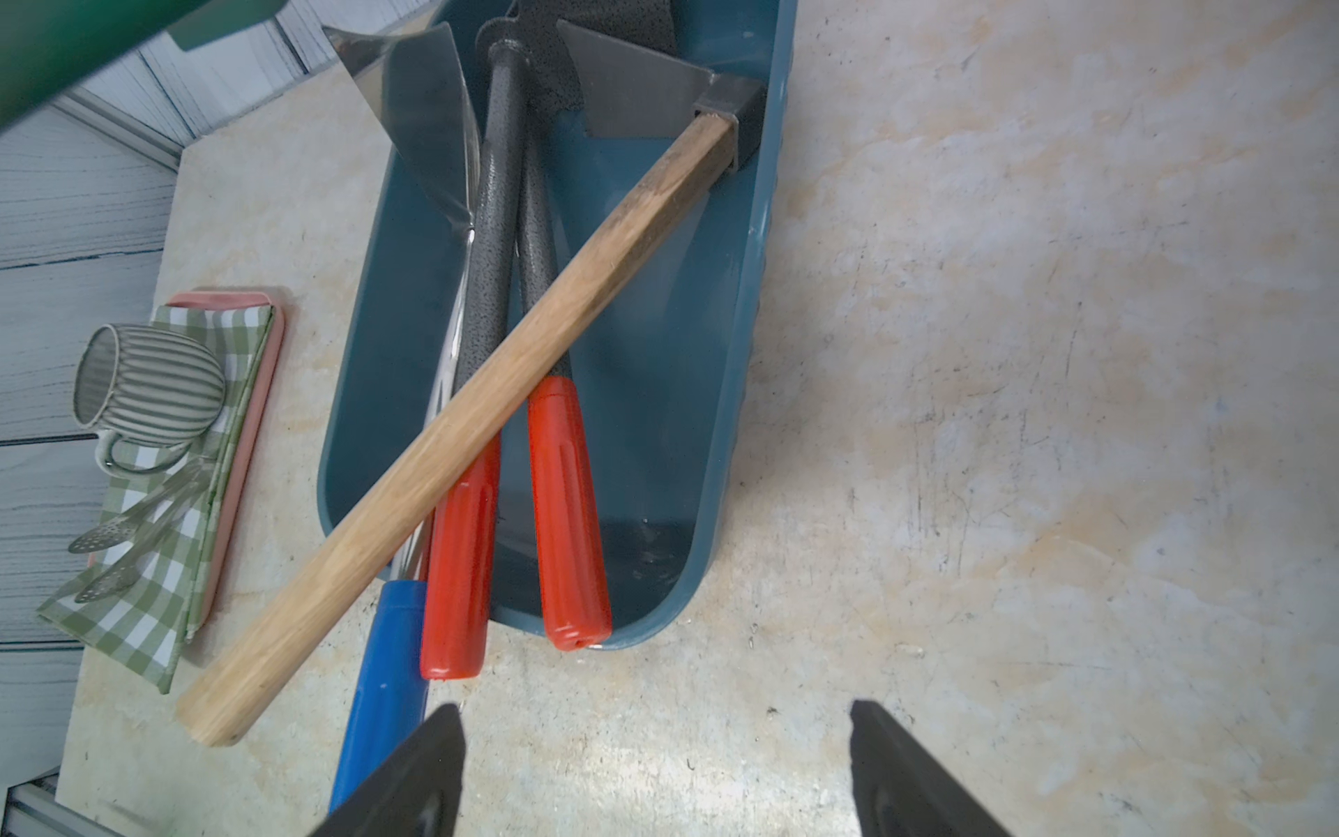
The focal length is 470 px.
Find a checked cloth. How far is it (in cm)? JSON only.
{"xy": [137, 630], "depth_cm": 41.7}
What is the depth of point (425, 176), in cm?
27.5
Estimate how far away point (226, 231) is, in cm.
52.9
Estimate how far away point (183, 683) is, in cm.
42.0
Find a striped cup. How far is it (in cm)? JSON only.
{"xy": [155, 384], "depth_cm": 39.7}
